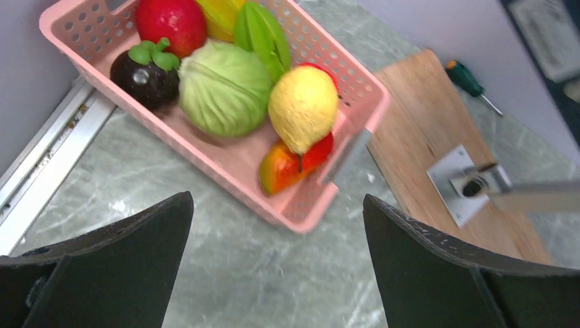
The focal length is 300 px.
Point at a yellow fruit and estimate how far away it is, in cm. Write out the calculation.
Pixel: (303, 105)
Opposite edges: (275, 129), (332, 81)
Size in pixels = sqrt((332 - 275)**2 + (129 - 81)**2) = 75 px
Physical size ~ 7.5 cm
Depth = focal length * physical size / size in pixels = 300 * 7.5 / 75 = 30.0 cm
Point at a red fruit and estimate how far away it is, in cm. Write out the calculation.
Pixel: (169, 18)
Opposite edges: (137, 29), (206, 29)
Size in pixels = 206 - 137 = 69 px
Physical size ~ 6.9 cm
Depth = focal length * physical size / size in pixels = 300 * 6.9 / 69 = 30.0 cm
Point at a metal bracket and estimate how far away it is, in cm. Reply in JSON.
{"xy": [446, 173], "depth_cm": 45.6}
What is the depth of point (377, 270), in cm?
12.5
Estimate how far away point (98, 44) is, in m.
0.301
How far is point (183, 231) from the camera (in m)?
0.138
